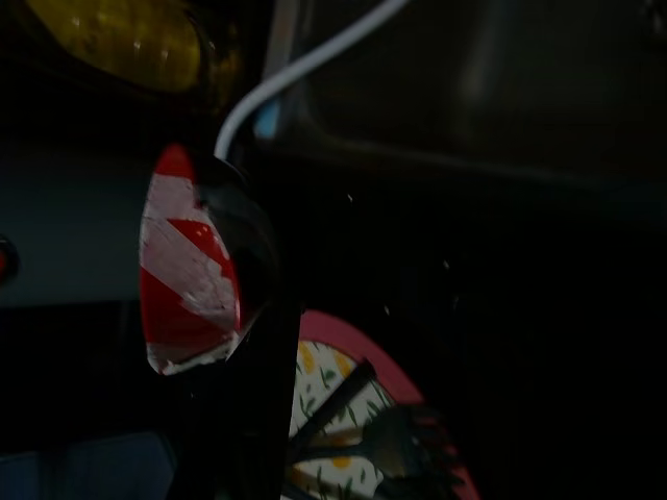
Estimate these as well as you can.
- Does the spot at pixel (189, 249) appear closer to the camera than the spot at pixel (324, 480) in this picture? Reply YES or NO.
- NO
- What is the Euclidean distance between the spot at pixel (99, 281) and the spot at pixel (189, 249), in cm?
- 6.9 centimeters
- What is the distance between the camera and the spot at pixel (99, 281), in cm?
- 30.4 centimeters
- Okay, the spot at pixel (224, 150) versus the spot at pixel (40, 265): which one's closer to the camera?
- the spot at pixel (40, 265)
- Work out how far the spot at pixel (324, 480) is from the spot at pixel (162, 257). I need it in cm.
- 18.4 centimeters
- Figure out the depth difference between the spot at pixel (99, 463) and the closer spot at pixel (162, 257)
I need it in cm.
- 9.2 centimeters
